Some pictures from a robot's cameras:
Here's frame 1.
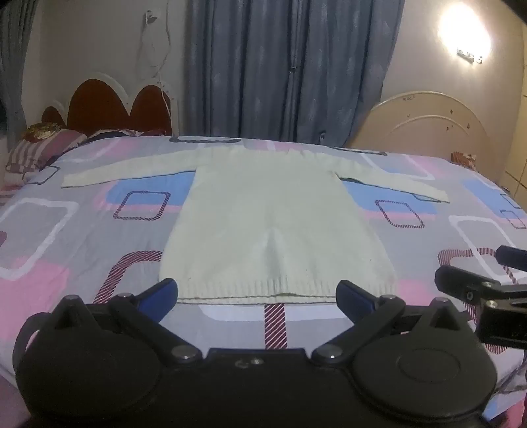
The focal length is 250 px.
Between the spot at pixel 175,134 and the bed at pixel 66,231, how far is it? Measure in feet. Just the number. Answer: 4.5
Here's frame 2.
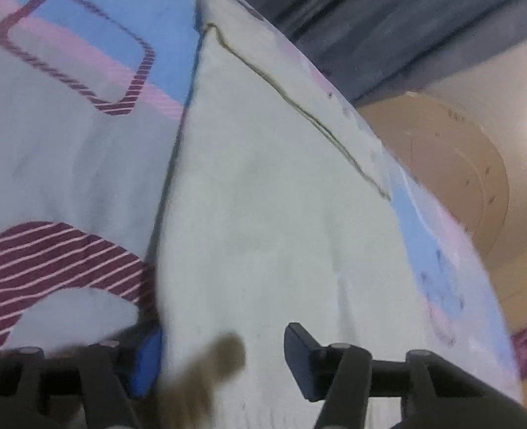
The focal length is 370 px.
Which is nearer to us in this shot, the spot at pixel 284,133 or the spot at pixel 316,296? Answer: spot at pixel 316,296
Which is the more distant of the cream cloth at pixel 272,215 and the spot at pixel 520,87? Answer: spot at pixel 520,87
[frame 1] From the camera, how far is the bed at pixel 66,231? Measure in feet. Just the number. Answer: 1.2
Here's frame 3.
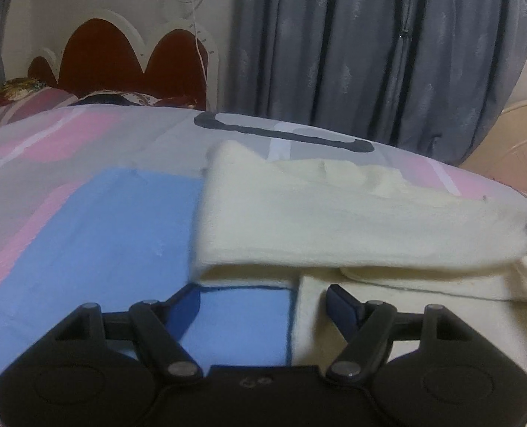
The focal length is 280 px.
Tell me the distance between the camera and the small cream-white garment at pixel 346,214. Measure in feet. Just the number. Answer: 0.6
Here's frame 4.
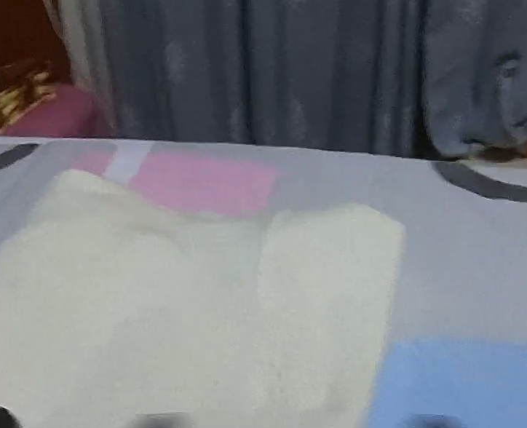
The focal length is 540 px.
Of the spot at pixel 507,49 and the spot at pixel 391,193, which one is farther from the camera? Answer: spot at pixel 507,49
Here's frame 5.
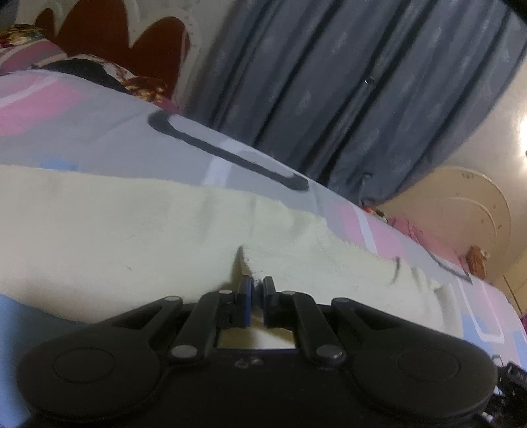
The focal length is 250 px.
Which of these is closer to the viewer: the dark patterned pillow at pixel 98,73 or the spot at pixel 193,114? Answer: dark patterned pillow at pixel 98,73
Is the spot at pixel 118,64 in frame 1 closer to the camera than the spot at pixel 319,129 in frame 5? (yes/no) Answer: no
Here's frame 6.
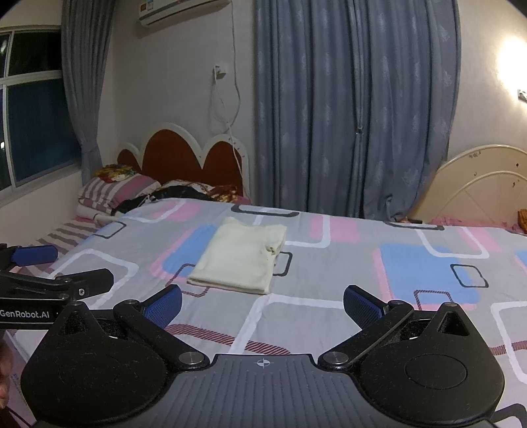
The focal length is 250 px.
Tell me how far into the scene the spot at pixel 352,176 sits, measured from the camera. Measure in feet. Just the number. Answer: 4.9
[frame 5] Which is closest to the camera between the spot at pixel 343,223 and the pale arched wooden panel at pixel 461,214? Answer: spot at pixel 343,223
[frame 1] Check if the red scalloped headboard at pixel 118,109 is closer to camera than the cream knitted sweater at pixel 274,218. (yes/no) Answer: no
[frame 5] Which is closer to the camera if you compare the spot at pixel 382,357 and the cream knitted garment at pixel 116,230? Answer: spot at pixel 382,357
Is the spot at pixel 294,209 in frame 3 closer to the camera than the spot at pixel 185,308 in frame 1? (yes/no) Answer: yes
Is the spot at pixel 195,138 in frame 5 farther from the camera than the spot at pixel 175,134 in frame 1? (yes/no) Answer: no
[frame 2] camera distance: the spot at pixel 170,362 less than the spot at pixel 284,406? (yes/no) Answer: yes
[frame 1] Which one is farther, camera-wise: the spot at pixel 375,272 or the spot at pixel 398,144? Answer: spot at pixel 398,144
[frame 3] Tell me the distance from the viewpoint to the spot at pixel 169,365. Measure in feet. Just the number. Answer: 0.2
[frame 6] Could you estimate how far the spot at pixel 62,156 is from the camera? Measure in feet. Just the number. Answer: 4.7
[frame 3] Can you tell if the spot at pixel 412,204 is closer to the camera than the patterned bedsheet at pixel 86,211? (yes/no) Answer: no
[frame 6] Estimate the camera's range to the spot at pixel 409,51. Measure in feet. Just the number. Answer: 3.3
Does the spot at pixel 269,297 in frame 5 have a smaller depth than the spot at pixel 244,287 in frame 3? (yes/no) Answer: yes
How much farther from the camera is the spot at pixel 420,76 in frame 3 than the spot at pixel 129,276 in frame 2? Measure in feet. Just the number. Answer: 2.5
